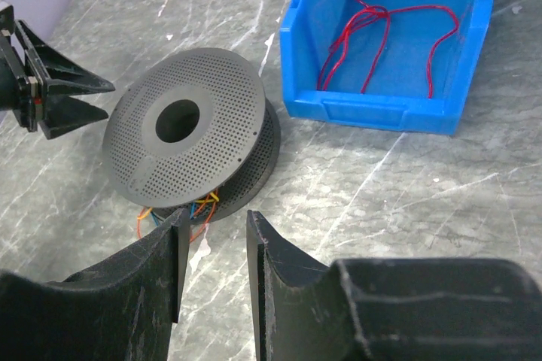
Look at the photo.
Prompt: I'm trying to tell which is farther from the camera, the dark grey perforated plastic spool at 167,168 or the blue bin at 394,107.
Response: The dark grey perforated plastic spool is farther.

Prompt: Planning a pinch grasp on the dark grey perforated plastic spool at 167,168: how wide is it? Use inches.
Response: Maybe 8 inches.

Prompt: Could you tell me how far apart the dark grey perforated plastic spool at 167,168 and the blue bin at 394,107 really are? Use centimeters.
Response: Somewhere around 22 centimeters.

